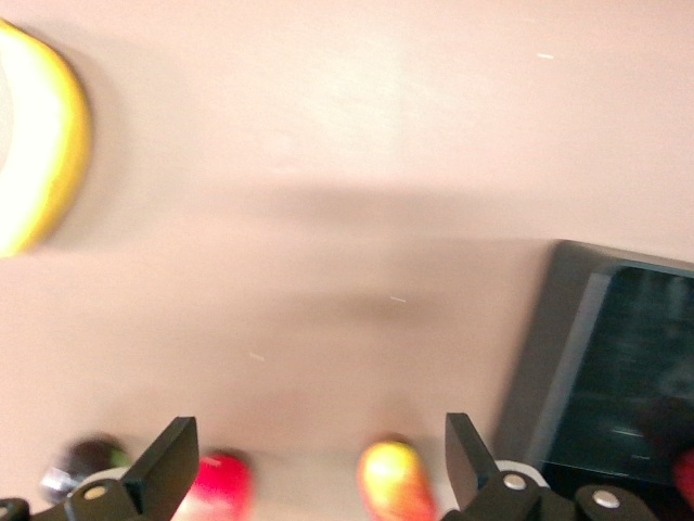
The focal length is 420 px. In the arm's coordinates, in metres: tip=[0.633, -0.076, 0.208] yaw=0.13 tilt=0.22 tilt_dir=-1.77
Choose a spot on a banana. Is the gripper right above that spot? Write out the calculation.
Banana: at (38, 142)
Where the gripper would land: (355, 263)
Offset right in the picture ≈ -0.258 m
Offset up in the picture ≈ 0.110 m
Picture right, in the arm's axes = (cos(yaw), sin(yaw)) = (cos(0.13), sin(0.13)) = (0.992, 0.130)
Picture up, in the arm's axes = (-sin(yaw), cos(yaw)) = (-0.130, 0.992)
Move = offset right * picture right + offset up * picture up = -0.258 * (0.992, 0.130) + 0.110 * (-0.130, 0.992) = (-0.270, 0.076) m
Goal = tip + move = (0.633, -0.076) + (-0.270, 0.076) = (0.363, 0.000) m
Distance to move = sqrt((-0.270)^2 + 0.076^2) = 0.280 m
Lined up (within 0.02 m)? 0.280 >= 0.02, so no
